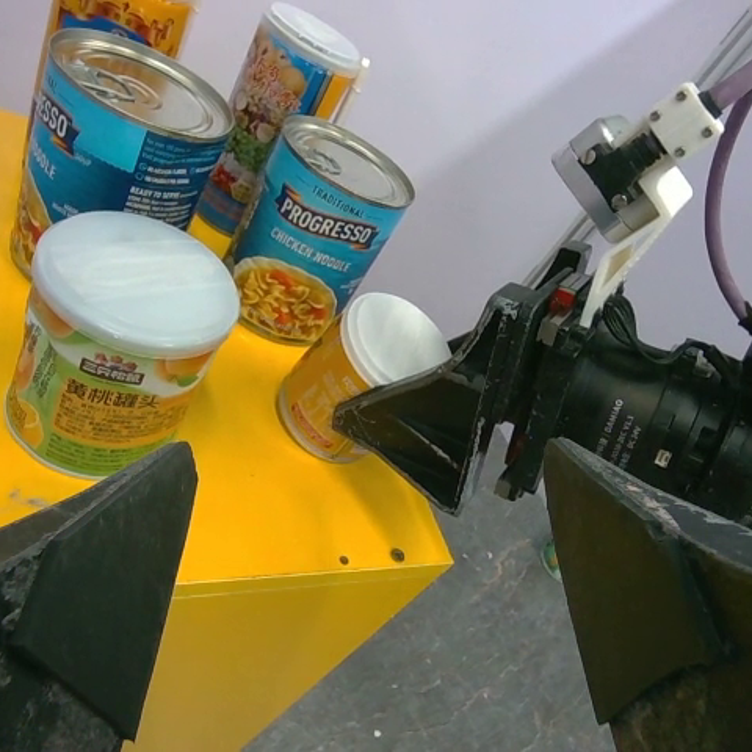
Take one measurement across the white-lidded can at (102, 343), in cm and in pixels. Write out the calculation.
Physical span ≈ 6.7 cm
Edge pixels: (26, 329), (209, 365)
Span in the image = √((209 − 26)² + (365 − 329)²) = 187 px
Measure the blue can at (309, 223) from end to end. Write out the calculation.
Physical span ≈ 13.4 cm
Edge pixels: (248, 324), (361, 140)
Span in the image = √((361 − 248)² + (324 − 140)²) = 216 px
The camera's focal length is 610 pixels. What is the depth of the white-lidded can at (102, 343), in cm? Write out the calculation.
Distance from the camera = focal length × physical span ÷ span in the image = 610 × 6.7 ÷ 187 = 21.9 cm
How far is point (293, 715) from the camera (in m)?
0.58
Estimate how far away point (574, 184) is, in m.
0.22
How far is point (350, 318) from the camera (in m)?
0.29
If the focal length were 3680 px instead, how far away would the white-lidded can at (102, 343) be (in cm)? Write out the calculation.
Distance from the camera = focal length × physical span ÷ span in the image = 3680 × 6.7 ÷ 187 = 131.9 cm
